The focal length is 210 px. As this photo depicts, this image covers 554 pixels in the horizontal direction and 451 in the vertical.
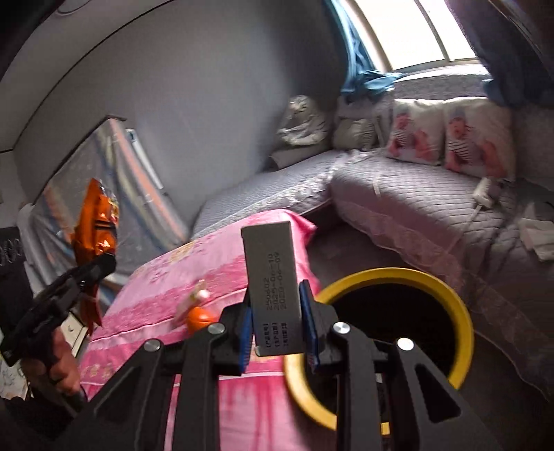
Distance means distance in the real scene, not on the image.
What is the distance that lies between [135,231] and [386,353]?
192.9cm

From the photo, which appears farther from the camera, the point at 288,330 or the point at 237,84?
the point at 237,84

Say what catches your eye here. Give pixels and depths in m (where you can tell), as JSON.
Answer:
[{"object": "small flat box", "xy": [274, 291], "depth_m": 0.095}, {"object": "yellow-rimmed trash bin", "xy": [461, 309]}, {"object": "snack bag", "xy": [95, 236], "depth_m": 0.133}]

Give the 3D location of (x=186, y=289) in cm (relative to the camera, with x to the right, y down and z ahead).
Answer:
(-23.9, 14.1, 51.3)

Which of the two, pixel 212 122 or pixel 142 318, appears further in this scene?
pixel 212 122

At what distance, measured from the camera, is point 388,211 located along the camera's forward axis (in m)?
0.771

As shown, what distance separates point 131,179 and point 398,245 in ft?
6.025

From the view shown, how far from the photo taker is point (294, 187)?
1272 millimetres

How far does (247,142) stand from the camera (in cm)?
198.1

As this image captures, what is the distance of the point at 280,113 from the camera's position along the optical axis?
192.3 centimetres

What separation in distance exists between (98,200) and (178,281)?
19.17 inches

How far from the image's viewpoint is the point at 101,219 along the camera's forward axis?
5.38 inches

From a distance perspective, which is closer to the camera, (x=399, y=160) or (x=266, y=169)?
(x=399, y=160)

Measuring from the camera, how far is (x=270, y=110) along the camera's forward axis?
1.892 metres

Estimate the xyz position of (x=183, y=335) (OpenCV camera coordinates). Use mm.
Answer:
(-188, 199, 363)

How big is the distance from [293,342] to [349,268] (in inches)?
43.48

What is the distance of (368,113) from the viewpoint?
1.344 metres

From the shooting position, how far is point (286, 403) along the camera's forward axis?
0.690 feet
